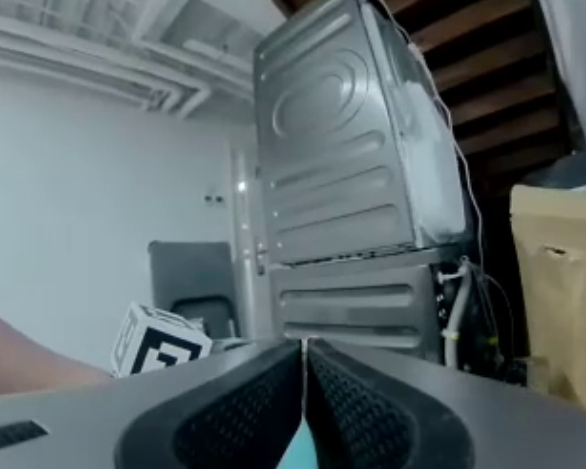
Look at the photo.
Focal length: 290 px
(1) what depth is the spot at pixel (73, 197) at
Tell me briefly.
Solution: It's roughly 1.70 m from the lens.
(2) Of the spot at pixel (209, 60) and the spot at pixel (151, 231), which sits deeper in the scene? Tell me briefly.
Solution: Farther: the spot at pixel (151, 231)
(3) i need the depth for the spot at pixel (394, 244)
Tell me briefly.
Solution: 0.63 m or so.
